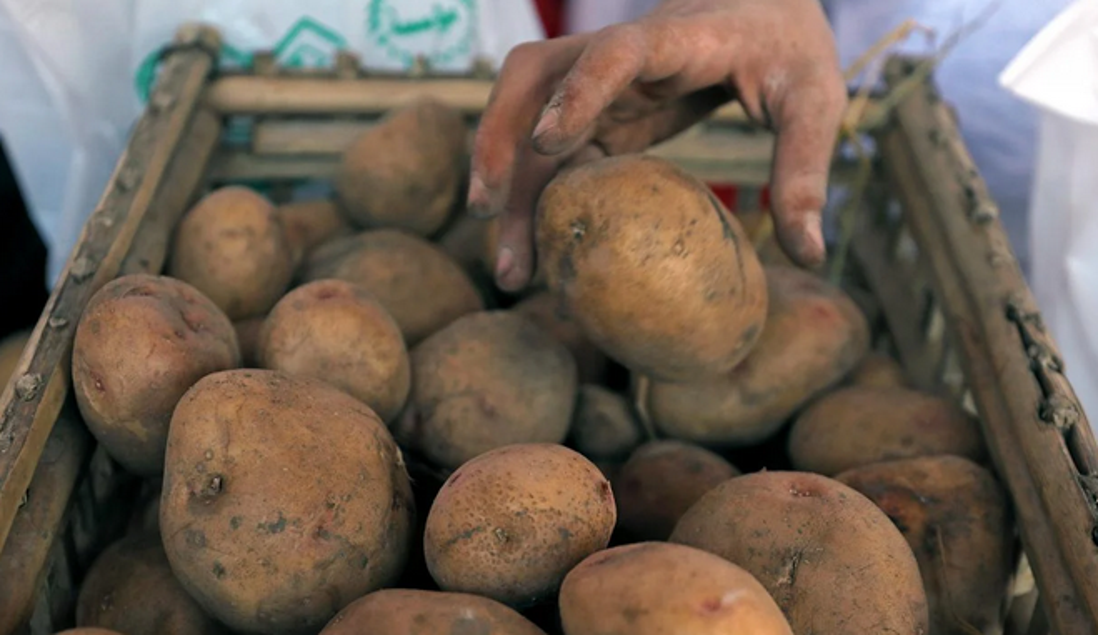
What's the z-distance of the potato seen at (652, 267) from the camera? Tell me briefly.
67.7 cm from the camera.

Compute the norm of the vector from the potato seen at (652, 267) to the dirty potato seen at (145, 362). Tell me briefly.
approx 20.1 cm

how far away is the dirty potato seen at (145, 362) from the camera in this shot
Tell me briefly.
Depth: 66.1 cm.

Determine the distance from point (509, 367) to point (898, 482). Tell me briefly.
Best guess: 17.3 cm.

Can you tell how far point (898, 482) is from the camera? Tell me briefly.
Somewhere near 70.6 cm.

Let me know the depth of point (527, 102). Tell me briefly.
Approximately 74.6 cm.

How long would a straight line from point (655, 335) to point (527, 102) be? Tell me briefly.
About 12.5 cm apart.

